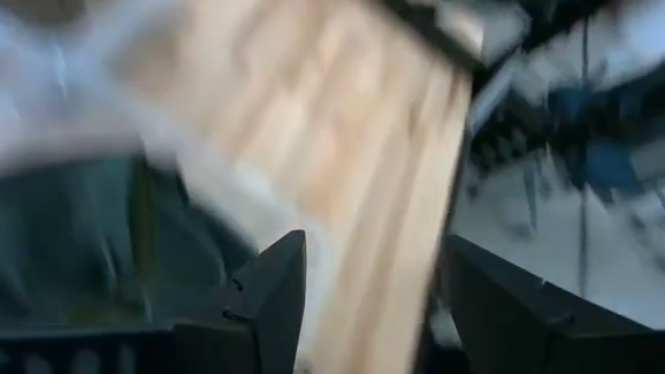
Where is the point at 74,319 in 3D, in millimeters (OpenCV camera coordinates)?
(-179, 92, 262)

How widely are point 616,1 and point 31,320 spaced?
79.3 centimetres

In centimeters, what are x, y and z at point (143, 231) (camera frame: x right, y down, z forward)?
(-15.3, 3.6, 30.6)

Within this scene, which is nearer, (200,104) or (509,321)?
(509,321)

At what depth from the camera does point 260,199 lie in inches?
18.63

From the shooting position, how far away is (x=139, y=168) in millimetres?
313

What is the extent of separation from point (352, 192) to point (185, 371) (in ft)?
1.663

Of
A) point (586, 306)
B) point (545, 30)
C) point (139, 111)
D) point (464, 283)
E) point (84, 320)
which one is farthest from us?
point (545, 30)

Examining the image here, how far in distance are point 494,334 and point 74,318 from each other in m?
0.290

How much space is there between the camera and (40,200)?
0.928 ft

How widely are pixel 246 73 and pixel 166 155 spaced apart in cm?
16.8

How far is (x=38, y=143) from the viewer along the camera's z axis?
38.0 centimetres

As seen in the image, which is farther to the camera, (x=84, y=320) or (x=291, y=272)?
(x=84, y=320)

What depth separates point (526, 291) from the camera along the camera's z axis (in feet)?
0.229

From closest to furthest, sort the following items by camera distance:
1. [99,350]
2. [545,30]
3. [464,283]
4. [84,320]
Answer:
[99,350]
[464,283]
[84,320]
[545,30]

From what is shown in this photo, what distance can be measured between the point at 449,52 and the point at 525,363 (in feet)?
2.673

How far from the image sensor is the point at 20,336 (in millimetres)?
36

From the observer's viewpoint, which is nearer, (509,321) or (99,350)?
(99,350)

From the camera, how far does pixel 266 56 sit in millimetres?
548

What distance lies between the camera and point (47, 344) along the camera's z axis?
0.036 metres

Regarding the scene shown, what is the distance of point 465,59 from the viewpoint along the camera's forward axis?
0.784 metres

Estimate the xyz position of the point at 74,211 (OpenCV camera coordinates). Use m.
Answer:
(-0.198, 0.019, 0.290)
